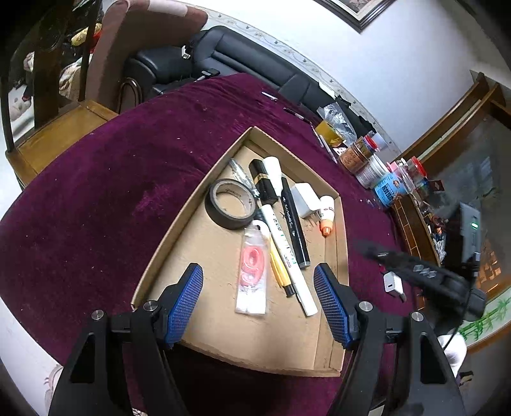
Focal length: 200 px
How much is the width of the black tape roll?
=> ~2.2 inches
